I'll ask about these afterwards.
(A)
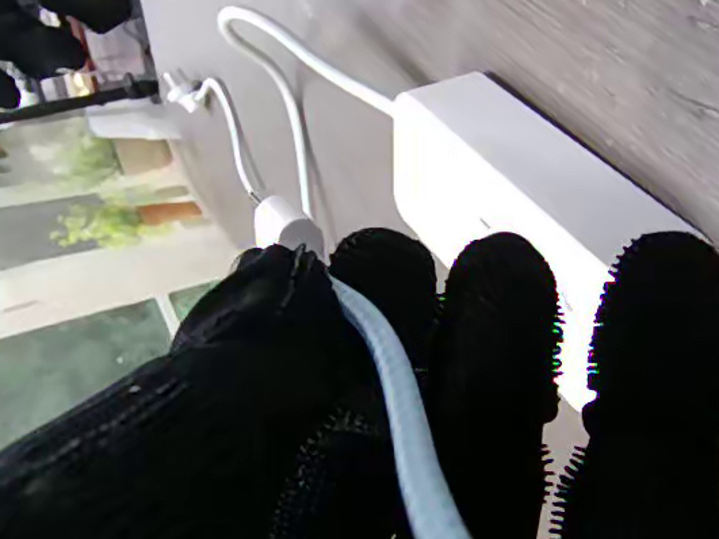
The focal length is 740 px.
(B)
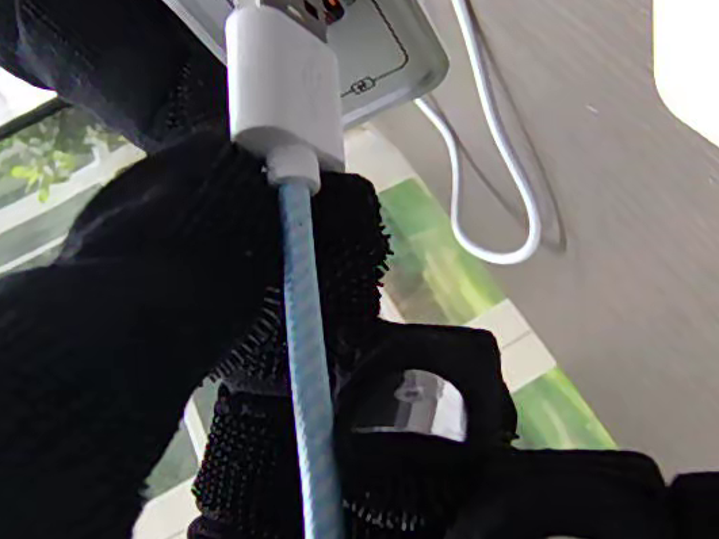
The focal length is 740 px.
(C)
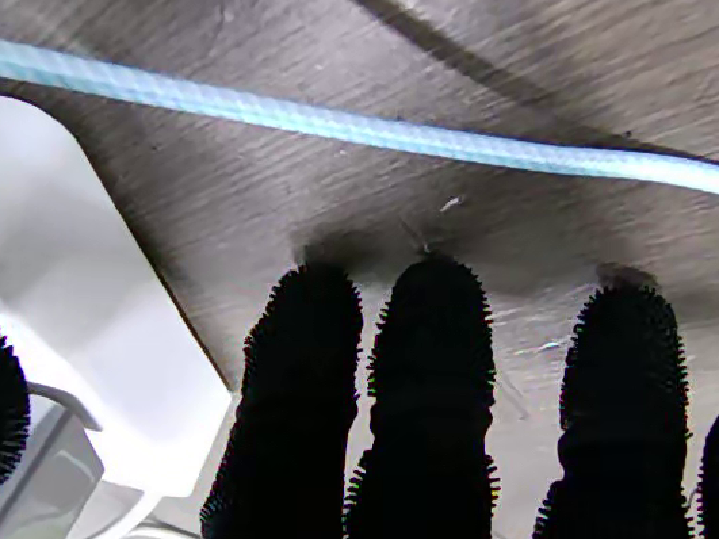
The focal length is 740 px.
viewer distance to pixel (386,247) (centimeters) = 13.2
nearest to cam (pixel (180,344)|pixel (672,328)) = pixel (672,328)
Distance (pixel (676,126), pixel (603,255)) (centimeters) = 3.0
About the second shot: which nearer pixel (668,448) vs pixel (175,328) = pixel (175,328)
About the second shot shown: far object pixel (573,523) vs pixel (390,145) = pixel (390,145)
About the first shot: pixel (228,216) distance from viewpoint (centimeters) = 78.9
